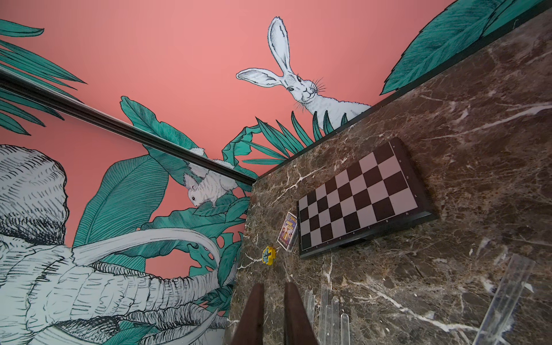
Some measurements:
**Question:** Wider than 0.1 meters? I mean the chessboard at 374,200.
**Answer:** Yep.

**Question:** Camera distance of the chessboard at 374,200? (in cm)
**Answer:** 34.7 centimeters.

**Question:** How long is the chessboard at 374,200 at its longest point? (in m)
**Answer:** 0.271 meters.

